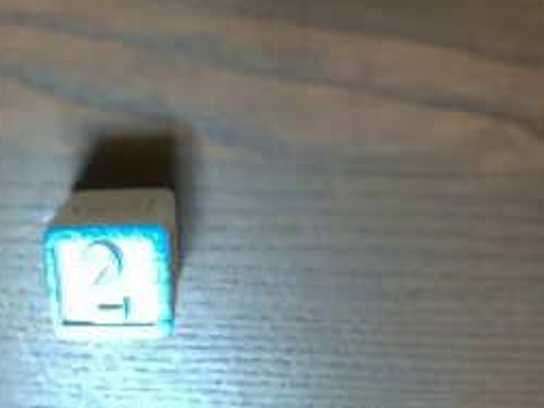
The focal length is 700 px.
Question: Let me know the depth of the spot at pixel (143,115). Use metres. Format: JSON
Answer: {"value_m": 0.184}

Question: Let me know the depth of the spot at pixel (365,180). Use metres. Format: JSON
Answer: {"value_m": 0.194}

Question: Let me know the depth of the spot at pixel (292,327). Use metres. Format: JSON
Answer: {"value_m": 0.206}

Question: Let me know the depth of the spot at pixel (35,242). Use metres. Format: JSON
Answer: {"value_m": 0.192}

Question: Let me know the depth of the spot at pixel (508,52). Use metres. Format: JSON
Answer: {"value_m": 0.186}

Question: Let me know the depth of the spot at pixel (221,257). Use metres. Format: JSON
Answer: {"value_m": 0.198}

